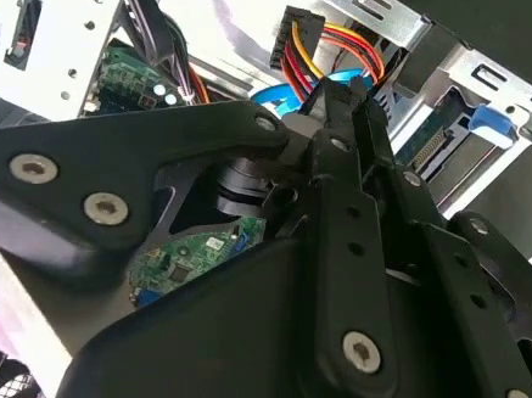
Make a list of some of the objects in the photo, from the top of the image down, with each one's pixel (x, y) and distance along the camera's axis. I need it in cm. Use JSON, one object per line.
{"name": "green circuit board", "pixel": [126, 83], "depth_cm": 33.0}
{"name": "blue plastic latch", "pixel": [486, 122], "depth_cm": 17.6}
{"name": "green circuit board", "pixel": [166, 268], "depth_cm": 43.6}

